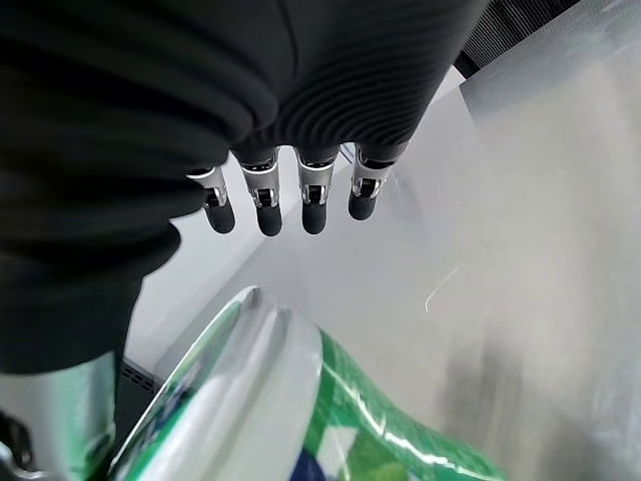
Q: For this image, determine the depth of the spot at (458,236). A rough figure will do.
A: 24 cm
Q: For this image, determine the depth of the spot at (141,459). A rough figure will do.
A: 7 cm
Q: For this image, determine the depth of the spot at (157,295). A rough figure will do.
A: 73 cm
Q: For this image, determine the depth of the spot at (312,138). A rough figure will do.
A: 8 cm
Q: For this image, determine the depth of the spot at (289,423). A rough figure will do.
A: 8 cm
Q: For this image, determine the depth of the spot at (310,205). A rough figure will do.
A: 14 cm
